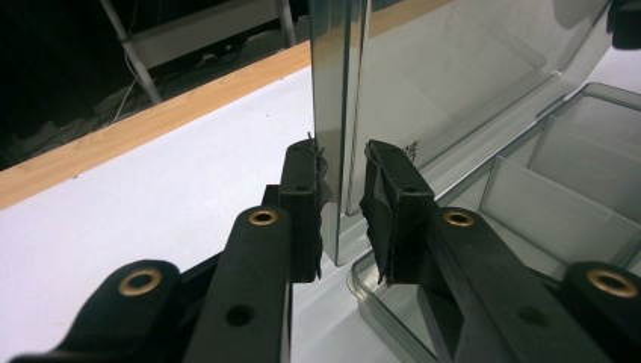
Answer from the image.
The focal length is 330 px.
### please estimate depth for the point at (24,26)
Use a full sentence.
From the look of it, the point at (24,26) is 4.5 ft from the camera.

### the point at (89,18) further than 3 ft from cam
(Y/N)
Y

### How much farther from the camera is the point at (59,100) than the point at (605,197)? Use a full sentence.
Subtracting the depth of the point at (605,197) from that of the point at (59,100) gives 4.6 ft.

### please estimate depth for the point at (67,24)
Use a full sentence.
The z-distance from the camera to the point at (67,24) is 4.8 ft.

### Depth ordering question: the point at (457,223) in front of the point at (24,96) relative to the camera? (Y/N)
Y

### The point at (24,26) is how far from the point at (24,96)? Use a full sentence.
Taking depth into account, the point at (24,96) and the point at (24,26) are 1.0 ft apart.

